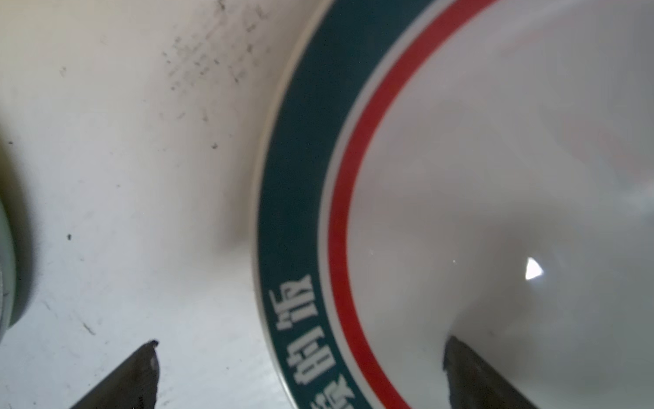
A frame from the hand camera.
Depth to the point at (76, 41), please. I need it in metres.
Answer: 0.116 m
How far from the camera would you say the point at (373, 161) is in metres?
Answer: 0.097 m
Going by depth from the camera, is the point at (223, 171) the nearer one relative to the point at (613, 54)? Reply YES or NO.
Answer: NO
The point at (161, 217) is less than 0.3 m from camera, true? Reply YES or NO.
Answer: YES
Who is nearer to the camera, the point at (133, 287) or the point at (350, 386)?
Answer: the point at (350, 386)
